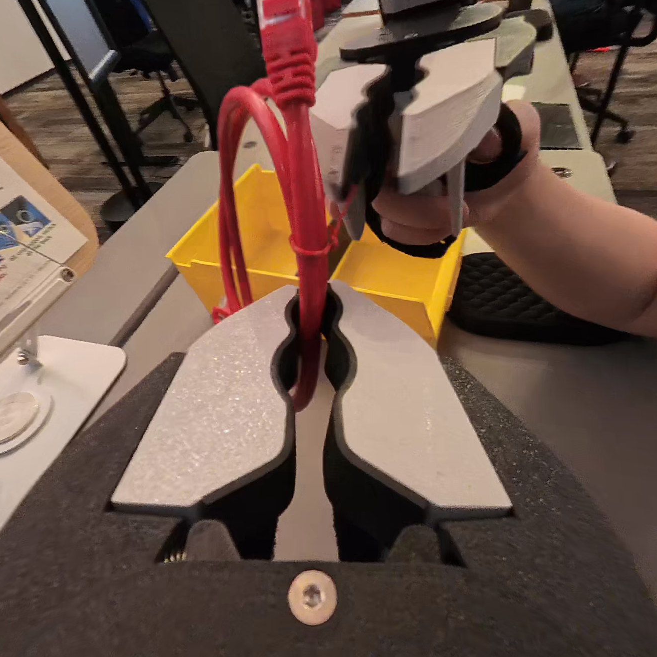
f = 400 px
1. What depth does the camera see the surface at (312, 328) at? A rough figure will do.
12 cm.
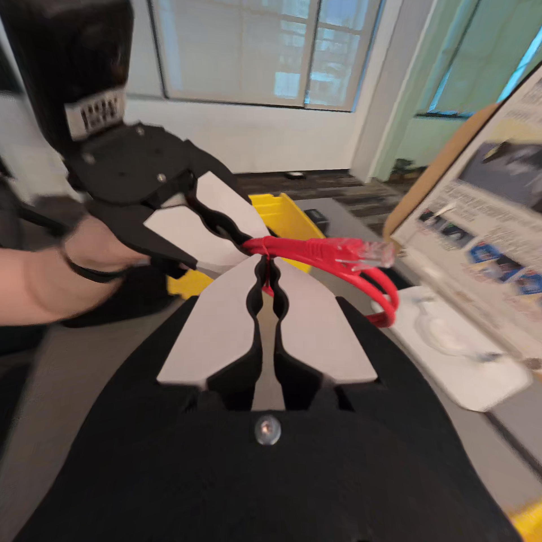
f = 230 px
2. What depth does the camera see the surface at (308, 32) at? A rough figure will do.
232 cm.
